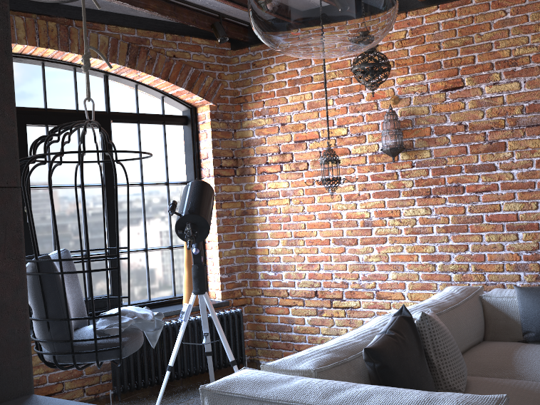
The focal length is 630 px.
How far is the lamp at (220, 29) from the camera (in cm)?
473.1
